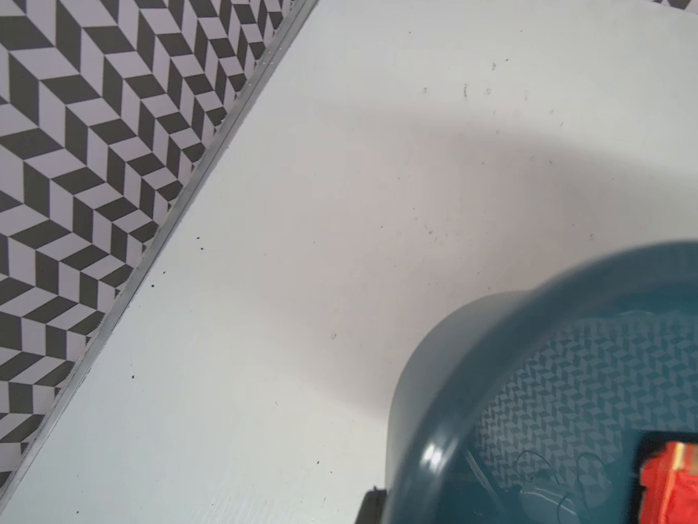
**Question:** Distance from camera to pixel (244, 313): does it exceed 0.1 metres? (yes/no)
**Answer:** yes

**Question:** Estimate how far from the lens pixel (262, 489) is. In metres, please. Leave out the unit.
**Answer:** 0.255

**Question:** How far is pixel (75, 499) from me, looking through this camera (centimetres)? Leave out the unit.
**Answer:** 27.0

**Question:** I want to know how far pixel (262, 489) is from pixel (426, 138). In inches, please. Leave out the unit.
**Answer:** 12.8

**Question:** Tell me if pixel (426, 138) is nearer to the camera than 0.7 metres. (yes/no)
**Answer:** yes

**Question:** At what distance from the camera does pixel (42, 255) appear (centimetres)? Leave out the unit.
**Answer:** 28.7

